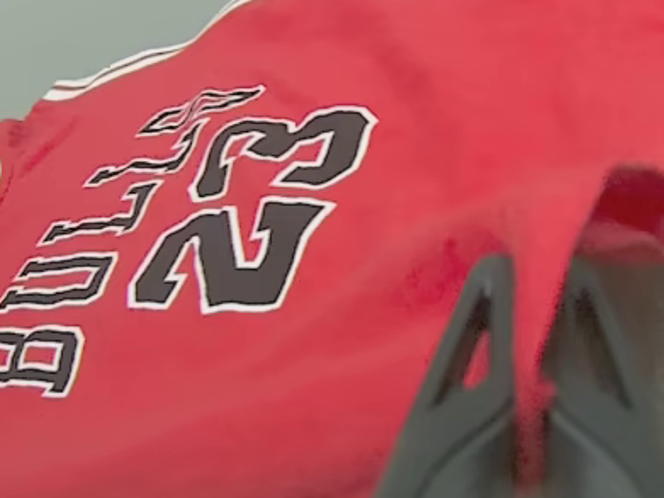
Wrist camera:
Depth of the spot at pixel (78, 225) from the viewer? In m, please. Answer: 0.354 metres
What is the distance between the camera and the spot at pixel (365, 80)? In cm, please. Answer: 30.3 centimetres
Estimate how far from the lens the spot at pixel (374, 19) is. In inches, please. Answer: 12.6 inches
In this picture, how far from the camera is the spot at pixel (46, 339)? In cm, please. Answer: 30.3 centimetres
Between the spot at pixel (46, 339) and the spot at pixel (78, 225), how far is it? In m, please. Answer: 0.065 metres
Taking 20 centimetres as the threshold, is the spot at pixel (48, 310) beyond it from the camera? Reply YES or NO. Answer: YES
